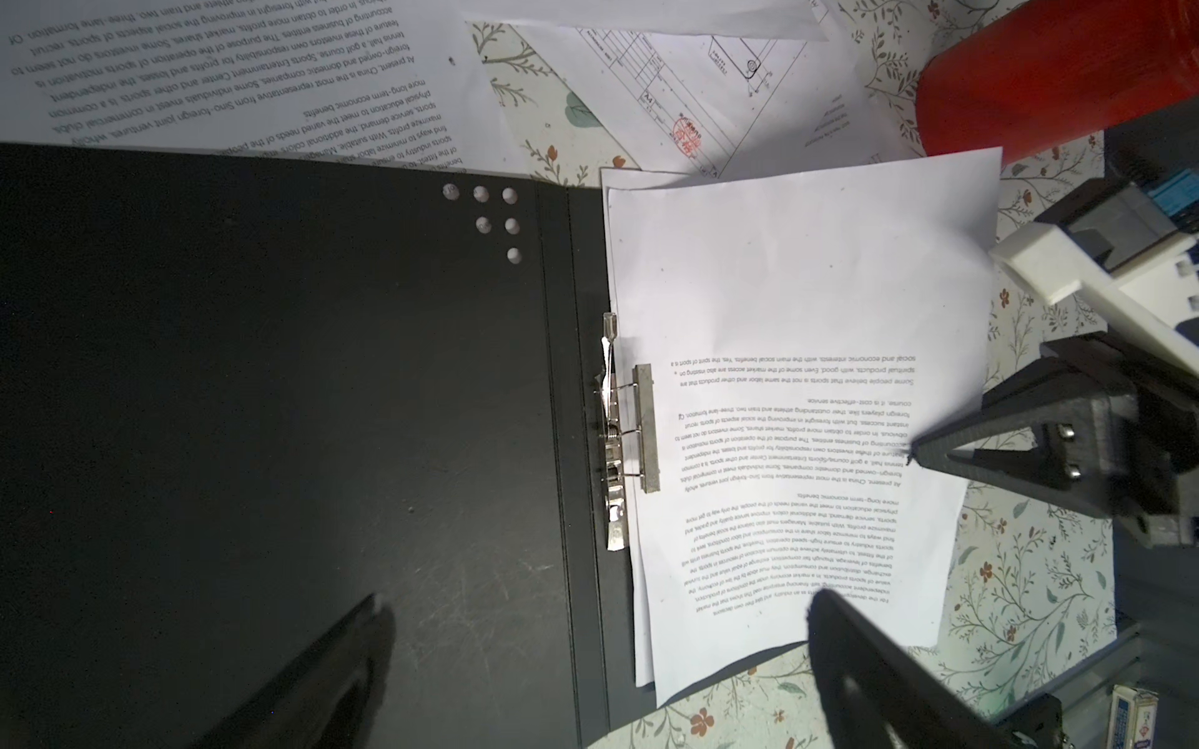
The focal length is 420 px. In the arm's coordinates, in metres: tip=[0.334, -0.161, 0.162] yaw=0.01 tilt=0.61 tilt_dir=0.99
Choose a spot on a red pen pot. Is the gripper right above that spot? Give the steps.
Red pen pot: at (1071, 66)
Where the gripper would land: (498, 485)
Gap right in the image ~ 0.359 m
Gap up in the image ~ 0.248 m
Image right, in the arm's axes = (cos(yaw), sin(yaw)) = (cos(0.01), sin(0.01)) = (1.000, 0.010)
Image up, in the arm's axes = (-sin(yaw), cos(yaw)) = (-0.010, 1.000)
Move = gap right * image right + gap up * image up = 0.359 * (1.000, 0.010) + 0.248 * (-0.010, 1.000) = (0.357, 0.252) m
Goal = tip + move = (0.334, -0.161) + (0.357, 0.252) = (0.691, 0.091) m
Length of the move = sqrt(0.357**2 + 0.252**2) = 0.437 m
Lined up (within 0.02 m)? 0.437 >= 0.02, so no
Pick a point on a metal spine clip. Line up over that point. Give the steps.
Metal spine clip: at (643, 376)
Where the gripper would land: (498, 485)
Gap right in the image ~ 0.078 m
Gap up in the image ~ 0.055 m
Image right, in the arm's axes = (cos(yaw), sin(yaw)) = (cos(0.01), sin(0.01)) = (1.000, 0.010)
Image up, in the arm's axes = (-sin(yaw), cos(yaw)) = (-0.010, 1.000)
Move = gap right * image right + gap up * image up = 0.078 * (1.000, 0.010) + 0.055 * (-0.010, 1.000) = (0.077, 0.056) m
Goal = tip + move = (0.334, -0.161) + (0.077, 0.056) = (0.411, -0.105) m
Length of the move = sqrt(0.077**2 + 0.056**2) = 0.095 m
Lined up before the move (within 0.02 m)? 0.095 >= 0.02, so no
